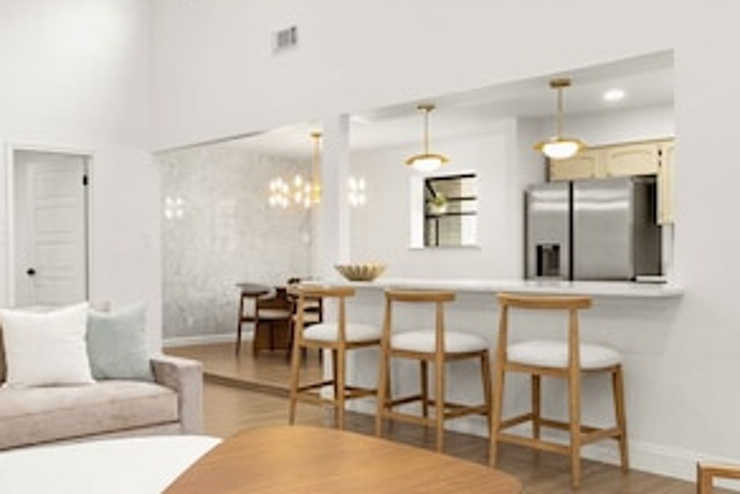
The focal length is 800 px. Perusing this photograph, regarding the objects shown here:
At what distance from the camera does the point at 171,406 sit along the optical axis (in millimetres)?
3654

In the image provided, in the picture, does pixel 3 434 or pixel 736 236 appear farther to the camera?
pixel 736 236

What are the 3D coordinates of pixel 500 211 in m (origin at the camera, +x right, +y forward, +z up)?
(1.20, 8.33, 0.34)

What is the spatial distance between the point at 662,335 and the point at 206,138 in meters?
3.78

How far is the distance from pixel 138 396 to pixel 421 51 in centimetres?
279

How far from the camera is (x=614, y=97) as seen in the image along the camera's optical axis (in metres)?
7.02

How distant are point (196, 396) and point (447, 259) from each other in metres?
5.37

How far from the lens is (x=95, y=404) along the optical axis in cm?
336

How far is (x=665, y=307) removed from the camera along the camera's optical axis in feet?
13.9

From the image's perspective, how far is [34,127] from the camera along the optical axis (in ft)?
20.3

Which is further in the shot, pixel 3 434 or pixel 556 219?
pixel 556 219

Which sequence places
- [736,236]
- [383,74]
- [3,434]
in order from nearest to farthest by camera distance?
[3,434]
[736,236]
[383,74]

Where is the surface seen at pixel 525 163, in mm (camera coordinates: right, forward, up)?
(1356, 7910, 763)

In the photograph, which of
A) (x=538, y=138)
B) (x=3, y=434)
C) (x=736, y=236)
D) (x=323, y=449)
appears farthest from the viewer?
(x=538, y=138)

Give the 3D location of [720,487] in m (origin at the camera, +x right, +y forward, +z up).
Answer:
(1.51, 4.00, -1.08)

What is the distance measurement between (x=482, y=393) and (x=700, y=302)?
51.3 inches

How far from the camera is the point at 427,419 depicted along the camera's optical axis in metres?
4.41

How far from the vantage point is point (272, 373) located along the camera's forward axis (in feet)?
22.9

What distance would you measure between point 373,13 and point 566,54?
4.56ft

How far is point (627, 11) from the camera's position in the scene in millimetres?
4322

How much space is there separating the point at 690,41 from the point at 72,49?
15.2 feet

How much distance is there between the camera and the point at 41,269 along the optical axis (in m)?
6.70

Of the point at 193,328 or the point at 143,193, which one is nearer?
the point at 143,193
